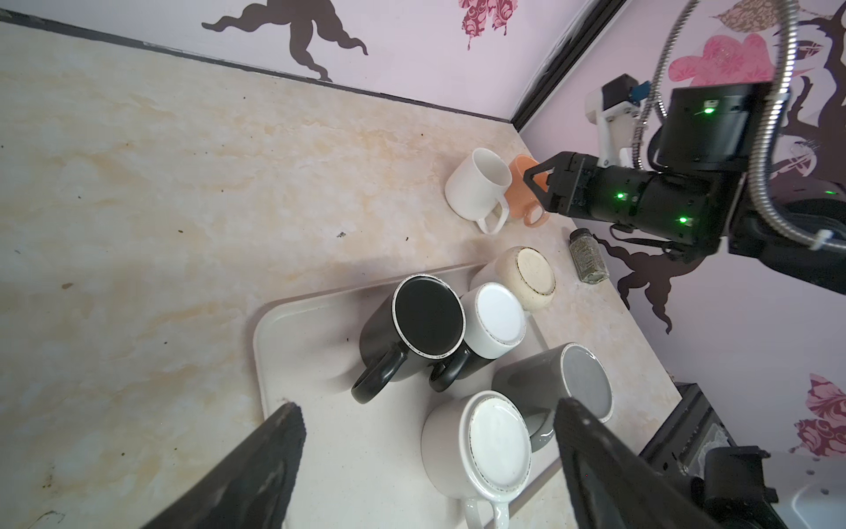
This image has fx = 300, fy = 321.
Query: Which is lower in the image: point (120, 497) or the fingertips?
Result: Point (120, 497) is lower in the image.
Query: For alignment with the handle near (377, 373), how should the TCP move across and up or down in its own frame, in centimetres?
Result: Move 4.1 cm left and 11.2 cm down.
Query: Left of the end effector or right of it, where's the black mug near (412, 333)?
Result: That's left.
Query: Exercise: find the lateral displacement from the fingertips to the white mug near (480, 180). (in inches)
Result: Maybe 3.5 in right.
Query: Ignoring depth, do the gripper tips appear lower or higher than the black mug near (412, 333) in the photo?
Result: In the photo, the gripper tips appear lower than the black mug near (412, 333).
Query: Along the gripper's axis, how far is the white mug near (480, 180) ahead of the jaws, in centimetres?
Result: Looks like 40.2 cm.
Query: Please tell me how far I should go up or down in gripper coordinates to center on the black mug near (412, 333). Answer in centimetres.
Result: You'd move 9.2 cm down.
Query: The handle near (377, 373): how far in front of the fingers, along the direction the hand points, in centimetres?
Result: 12.1 cm along the approach axis.
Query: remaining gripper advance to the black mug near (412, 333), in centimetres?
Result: About 14.5 cm along the axis.
